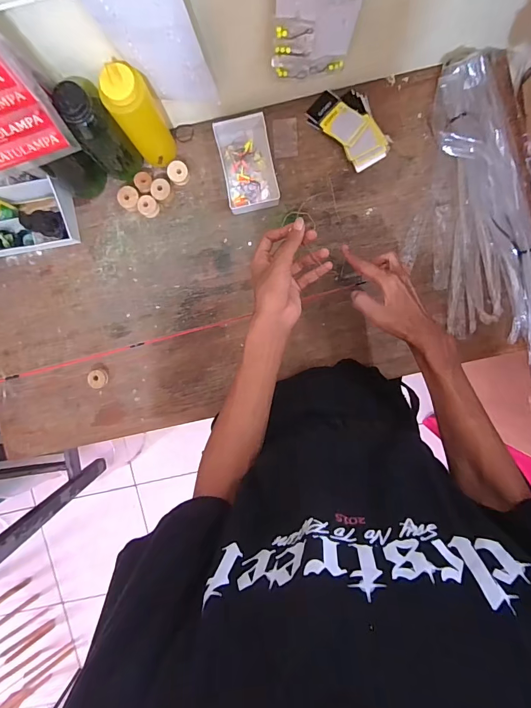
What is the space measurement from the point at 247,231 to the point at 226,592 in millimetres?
537

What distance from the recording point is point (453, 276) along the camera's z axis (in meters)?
0.647

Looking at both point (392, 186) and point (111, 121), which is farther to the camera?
point (392, 186)

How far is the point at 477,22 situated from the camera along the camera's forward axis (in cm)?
55.8

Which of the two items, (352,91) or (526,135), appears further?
(526,135)

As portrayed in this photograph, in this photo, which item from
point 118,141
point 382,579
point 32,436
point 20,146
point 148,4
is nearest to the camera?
point 382,579

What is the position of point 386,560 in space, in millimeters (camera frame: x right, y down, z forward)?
(87, 148, 277)

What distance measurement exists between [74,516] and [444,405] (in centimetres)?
146.8

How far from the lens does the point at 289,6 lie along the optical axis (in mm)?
433

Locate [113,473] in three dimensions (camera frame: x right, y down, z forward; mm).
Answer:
(-555, 436, 1410)

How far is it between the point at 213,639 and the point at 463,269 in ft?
2.041

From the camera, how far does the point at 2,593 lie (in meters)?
1.427

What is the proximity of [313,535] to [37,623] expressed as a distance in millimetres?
1698

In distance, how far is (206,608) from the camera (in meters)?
0.275

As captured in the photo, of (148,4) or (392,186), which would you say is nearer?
(148,4)

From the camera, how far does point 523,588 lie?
0.258 meters

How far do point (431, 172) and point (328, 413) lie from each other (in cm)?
45.1

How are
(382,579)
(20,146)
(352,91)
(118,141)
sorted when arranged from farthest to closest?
(352,91), (118,141), (20,146), (382,579)

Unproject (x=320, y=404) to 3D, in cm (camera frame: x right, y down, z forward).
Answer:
(7.4, 6.8, 51.9)

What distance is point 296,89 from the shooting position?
626 mm

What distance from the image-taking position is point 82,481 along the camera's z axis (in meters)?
1.091

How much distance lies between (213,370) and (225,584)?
1.374 ft

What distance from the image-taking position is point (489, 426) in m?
0.450
